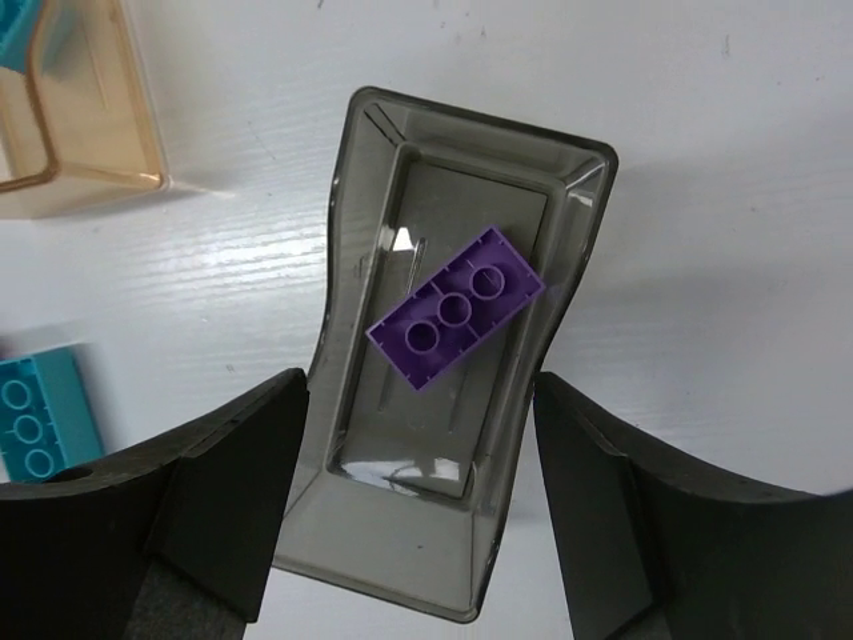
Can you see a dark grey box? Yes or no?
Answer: Yes.
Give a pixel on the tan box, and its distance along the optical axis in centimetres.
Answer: [93, 127], 22.5 cm
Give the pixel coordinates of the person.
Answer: The camera can't see the person from here.
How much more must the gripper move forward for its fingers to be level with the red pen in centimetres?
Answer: I'd need a view that shows the red pen, and this one doesn't.
